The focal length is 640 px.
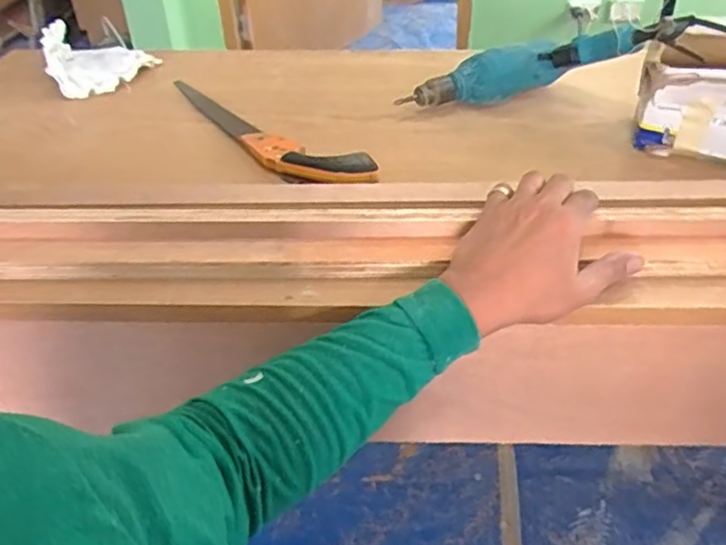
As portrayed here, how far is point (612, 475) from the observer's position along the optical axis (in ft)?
3.581

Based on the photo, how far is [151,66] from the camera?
92.2 cm

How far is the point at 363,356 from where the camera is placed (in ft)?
1.485

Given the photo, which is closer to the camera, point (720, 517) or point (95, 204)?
point (95, 204)

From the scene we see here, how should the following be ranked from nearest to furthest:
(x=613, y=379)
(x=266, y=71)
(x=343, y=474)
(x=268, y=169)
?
(x=613, y=379) < (x=268, y=169) < (x=266, y=71) < (x=343, y=474)

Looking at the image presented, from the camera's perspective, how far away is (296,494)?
43.8 cm

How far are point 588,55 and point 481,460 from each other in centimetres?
70.8

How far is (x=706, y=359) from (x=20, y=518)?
20.50 inches

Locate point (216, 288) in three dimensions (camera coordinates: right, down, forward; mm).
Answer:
(-121, 13, 536)

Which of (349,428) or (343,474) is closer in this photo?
(349,428)

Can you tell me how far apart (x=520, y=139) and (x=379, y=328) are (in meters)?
0.382

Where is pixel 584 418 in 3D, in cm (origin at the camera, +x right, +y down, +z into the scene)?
(20.3, 13.4, 57.9)

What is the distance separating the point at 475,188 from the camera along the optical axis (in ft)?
2.016

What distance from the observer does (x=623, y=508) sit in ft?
3.406

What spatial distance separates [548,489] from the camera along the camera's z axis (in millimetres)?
1076

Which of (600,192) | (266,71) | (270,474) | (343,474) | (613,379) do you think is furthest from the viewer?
(343,474)

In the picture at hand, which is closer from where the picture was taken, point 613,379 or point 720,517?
point 613,379

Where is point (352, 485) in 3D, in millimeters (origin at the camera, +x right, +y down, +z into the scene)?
(-17, 361, 1084)

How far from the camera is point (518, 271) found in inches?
18.41

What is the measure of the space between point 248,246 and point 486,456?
0.762 meters

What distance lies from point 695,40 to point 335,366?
59.2 cm

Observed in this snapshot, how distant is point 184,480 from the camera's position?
1.019 ft

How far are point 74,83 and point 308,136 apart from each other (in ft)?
1.156
